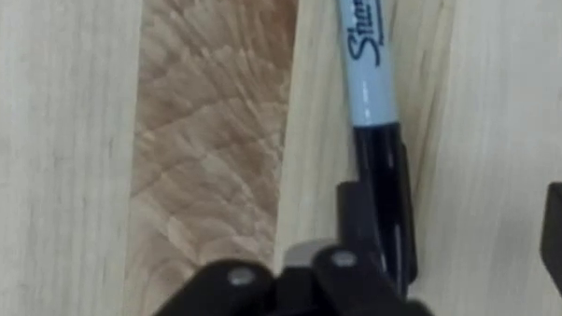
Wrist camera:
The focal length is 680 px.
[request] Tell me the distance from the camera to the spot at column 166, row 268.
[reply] 203 millimetres
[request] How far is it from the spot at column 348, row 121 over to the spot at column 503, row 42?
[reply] 48 millimetres
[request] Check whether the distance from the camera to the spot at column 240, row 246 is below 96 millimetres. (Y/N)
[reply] N
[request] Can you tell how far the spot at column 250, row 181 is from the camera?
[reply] 196 millimetres
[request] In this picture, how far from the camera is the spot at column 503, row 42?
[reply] 183 millimetres
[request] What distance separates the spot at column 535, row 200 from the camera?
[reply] 189 millimetres
